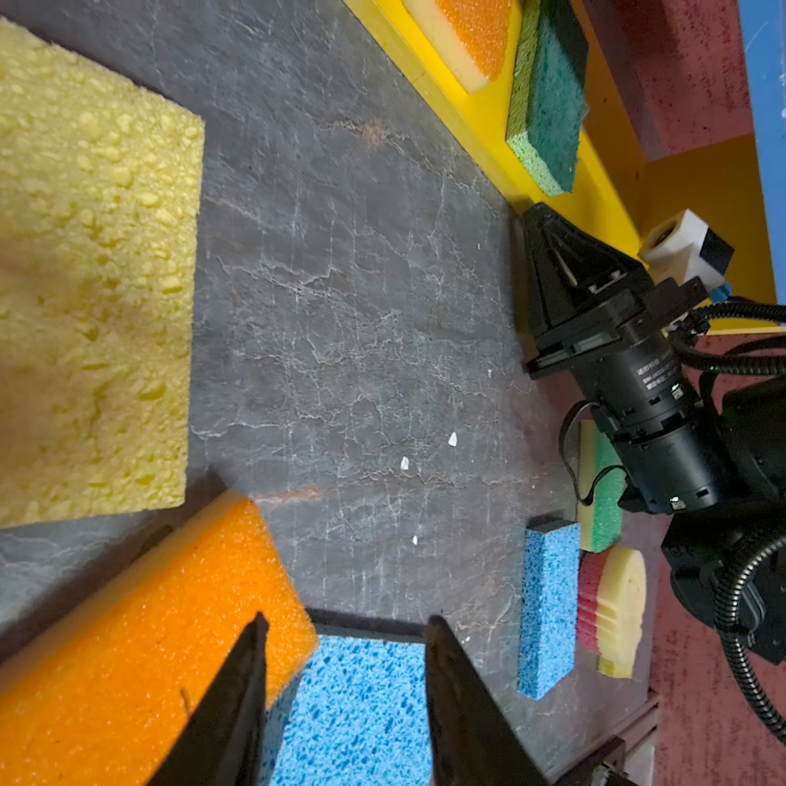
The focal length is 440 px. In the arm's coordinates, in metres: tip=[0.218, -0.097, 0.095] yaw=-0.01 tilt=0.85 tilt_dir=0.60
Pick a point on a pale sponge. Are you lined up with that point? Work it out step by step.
Pale sponge: pixel (21, 391)
Spot straight below the gripper: (195, 554)
Error right in the picture ≈ -0.046 m
Error up in the picture ≈ 0.051 m
Picture right, in the arm's axes = (cos(yaw), sin(yaw)) = (cos(-0.01), sin(-0.01)) = (1.000, -0.010)
Picture up, in the arm's axes = (-sin(yaw), cos(yaw)) = (0.010, 1.000)
Move = error right × picture right + error up × picture up = -0.046 × (1.000, -0.010) + 0.051 × (0.010, 1.000) = (-0.045, 0.051) m
Target = tip + move = (0.218, -0.097) + (-0.045, 0.051) = (0.173, -0.046) m
Distance to move = √((-0.045)² + 0.051²) = 0.068 m
Lined up (within 0.02 m)? 0.068 ≥ 0.02, so no
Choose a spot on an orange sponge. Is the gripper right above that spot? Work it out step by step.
Orange sponge: pixel (78, 713)
Spot straight below the gripper: (195, 554)
Error right in the picture ≈ -0.034 m
Error up in the picture ≈ -0.032 m
Picture right, in the arm's axes = (cos(yaw), sin(yaw)) = (cos(-0.01), sin(-0.01)) = (1.000, -0.010)
Picture up, in the arm's axes = (-sin(yaw), cos(yaw)) = (0.010, 1.000)
Move = error right × picture right + error up × picture up = -0.034 × (1.000, -0.010) + (-0.032) × (0.010, 1.000) = (-0.034, -0.032) m
Target = tip + move = (0.218, -0.097) + (-0.034, -0.032) = (0.184, -0.129) m
Distance to move = √((-0.034)² + (-0.032)²) = 0.047 m
Lined up (within 0.02 m)? 0.047 ≥ 0.02, so no
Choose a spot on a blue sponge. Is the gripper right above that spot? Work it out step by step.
Blue sponge: pixel (554, 538)
Spot straight below the gripper: (195, 554)
Error right in the picture ≈ 0.301 m
Error up in the picture ≈ -0.064 m, after correcting for the viewing angle (in raw pixels, the point is above the landing spot)
Picture right, in the arm's axes = (cos(yaw), sin(yaw)) = (cos(-0.01), sin(-0.01)) = (1.000, -0.010)
Picture up, in the arm's axes = (-sin(yaw), cos(yaw)) = (0.010, 1.000)
Move = error right × picture right + error up × picture up = 0.301 × (1.000, -0.010) + (-0.064) × (0.010, 1.000) = (0.300, -0.067) m
Target = tip + move = (0.218, -0.097) + (0.300, -0.067) = (0.518, -0.164) m
Distance to move = √(0.300² + (-0.067)²) = 0.307 m
Lined up (within 0.02 m)? 0.307 ≥ 0.02, so no
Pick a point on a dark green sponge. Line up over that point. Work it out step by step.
Dark green sponge: pixel (549, 69)
Spot straight below the gripper: (195, 554)
Error right in the picture ≈ 0.236 m
Error up in the picture ≈ 0.245 m
Picture right, in the arm's axes = (cos(yaw), sin(yaw)) = (cos(-0.01), sin(-0.01)) = (1.000, -0.010)
Picture up, in the arm's axes = (-sin(yaw), cos(yaw)) = (0.010, 1.000)
Move = error right × picture right + error up × picture up = 0.236 × (1.000, -0.010) + 0.245 × (0.010, 1.000) = (0.238, 0.243) m
Target = tip + move = (0.218, -0.097) + (0.238, 0.243) = (0.456, 0.146) m
Distance to move = √(0.238² + 0.243²) = 0.340 m
Lined up before moving (within 0.02 m)? 0.340 ≥ 0.02, so no
